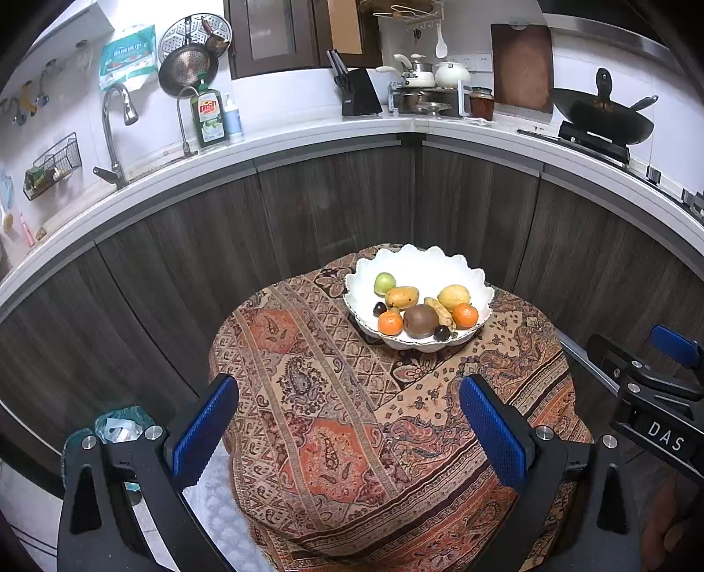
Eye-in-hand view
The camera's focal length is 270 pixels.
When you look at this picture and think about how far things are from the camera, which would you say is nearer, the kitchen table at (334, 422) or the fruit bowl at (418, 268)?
the kitchen table

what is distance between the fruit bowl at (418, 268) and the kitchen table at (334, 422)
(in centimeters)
~37 cm

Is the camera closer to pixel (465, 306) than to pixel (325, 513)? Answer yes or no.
no

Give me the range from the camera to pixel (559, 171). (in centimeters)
~35 cm

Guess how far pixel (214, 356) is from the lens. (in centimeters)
~47 cm

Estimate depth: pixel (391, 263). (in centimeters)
~59 cm

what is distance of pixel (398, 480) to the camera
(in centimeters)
~29 cm

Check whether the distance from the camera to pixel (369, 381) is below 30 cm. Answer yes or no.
no

